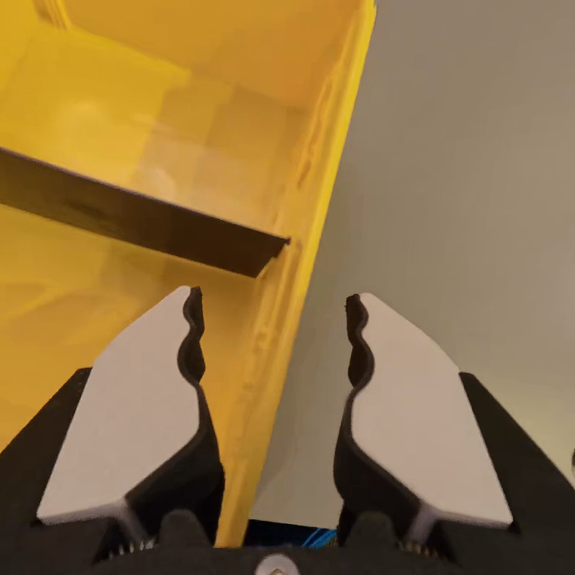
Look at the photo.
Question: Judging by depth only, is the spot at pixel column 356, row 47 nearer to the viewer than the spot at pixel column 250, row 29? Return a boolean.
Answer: True

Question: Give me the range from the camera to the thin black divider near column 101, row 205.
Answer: 7.4 inches

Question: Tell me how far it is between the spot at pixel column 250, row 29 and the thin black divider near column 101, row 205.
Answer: 5.6 inches

